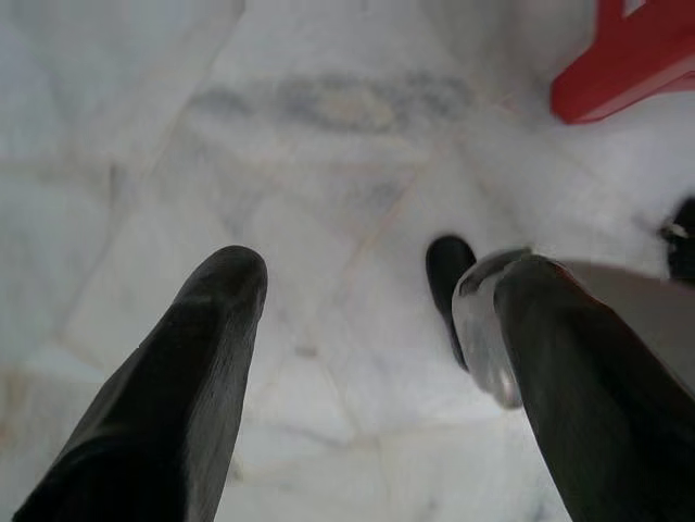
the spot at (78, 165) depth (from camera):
64.1 cm
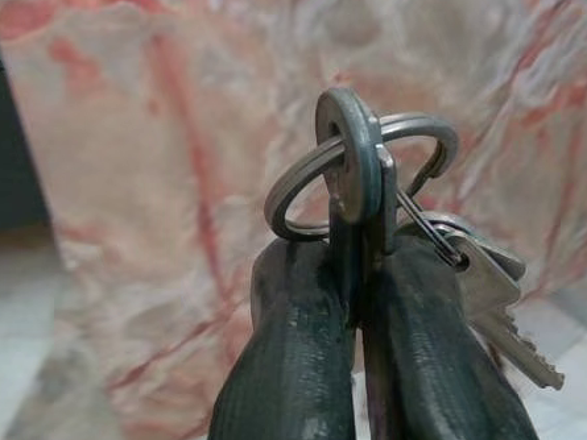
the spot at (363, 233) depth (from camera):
8.4 cm
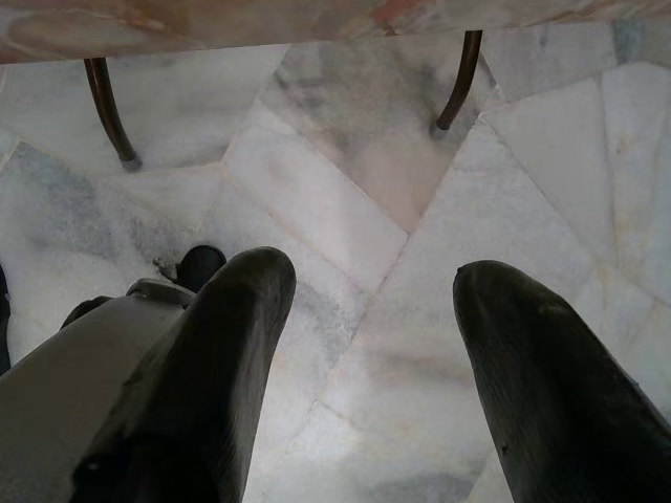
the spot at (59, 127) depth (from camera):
57.1 cm
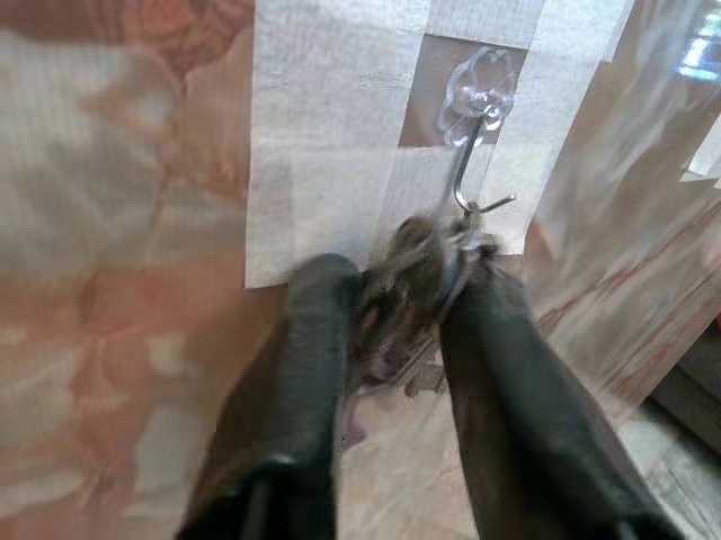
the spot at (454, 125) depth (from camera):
11.2 cm
